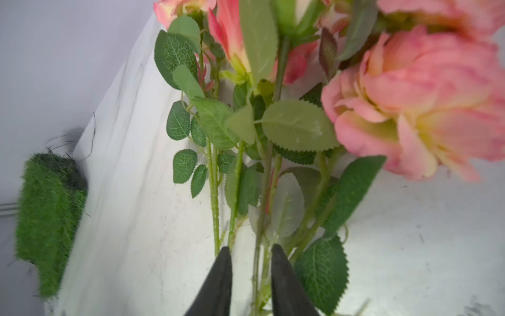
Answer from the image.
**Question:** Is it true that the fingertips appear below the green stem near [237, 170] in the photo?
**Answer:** Yes

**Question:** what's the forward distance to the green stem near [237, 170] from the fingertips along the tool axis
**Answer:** 7.2 cm

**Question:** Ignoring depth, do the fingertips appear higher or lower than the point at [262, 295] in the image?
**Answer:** Higher

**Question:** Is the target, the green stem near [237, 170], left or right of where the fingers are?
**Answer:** Left

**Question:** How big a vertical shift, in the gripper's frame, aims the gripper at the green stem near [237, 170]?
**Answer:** Up 0.7 cm

